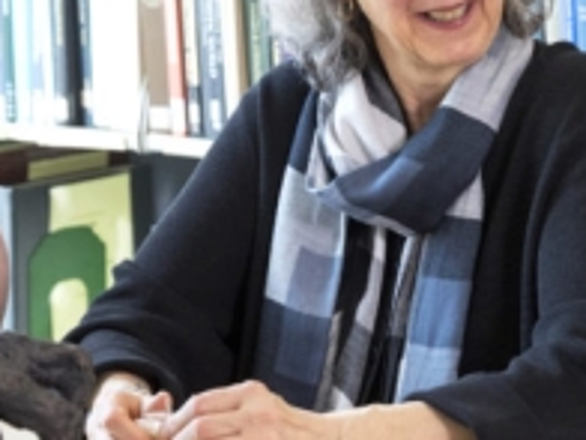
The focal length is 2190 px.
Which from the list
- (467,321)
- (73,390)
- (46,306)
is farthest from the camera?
(46,306)

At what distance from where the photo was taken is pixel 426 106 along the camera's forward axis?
85.5 inches

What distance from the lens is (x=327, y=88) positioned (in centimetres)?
220

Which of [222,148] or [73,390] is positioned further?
[222,148]

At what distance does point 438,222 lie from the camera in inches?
81.7

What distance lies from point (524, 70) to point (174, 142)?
45.1 inches

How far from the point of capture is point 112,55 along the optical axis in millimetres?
3271

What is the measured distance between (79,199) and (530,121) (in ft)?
4.90

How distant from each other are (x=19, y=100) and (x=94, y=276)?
12.2 inches

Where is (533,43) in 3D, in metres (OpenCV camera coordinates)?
(0.24, -0.17, 2.14)

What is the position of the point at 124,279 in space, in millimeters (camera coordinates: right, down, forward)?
(-162, 57, 2134)

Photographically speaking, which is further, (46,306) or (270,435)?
(46,306)

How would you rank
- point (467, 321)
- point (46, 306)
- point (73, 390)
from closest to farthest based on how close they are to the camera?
point (73, 390) < point (467, 321) < point (46, 306)

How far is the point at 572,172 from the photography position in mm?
2002

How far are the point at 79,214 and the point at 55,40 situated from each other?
0.95 ft

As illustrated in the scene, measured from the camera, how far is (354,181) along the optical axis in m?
2.08

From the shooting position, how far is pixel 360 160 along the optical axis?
6.94 feet

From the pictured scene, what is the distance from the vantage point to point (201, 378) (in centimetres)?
215

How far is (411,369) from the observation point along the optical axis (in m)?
2.09

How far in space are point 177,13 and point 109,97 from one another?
20 centimetres

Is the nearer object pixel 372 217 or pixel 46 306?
pixel 372 217

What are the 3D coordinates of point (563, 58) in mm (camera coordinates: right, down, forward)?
(262, -157, 2108)

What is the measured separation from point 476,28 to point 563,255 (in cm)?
27
